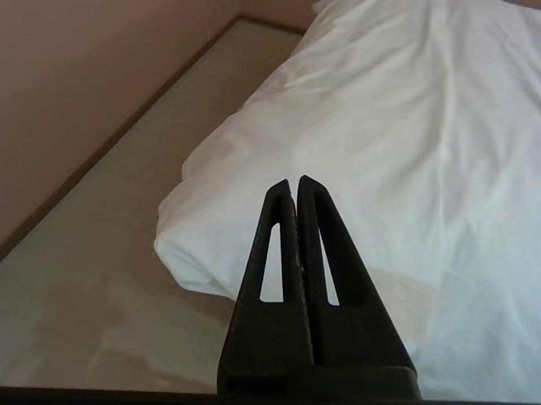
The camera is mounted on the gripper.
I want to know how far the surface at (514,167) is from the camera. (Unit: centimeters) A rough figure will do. 66 cm.
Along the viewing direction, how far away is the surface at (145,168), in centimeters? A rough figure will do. 141 cm.
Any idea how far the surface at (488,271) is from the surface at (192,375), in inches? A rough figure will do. 29 in.
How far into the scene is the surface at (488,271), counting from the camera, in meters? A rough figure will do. 0.53 m.
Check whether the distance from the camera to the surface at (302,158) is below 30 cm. Nope.
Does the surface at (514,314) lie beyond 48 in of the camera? Nope.
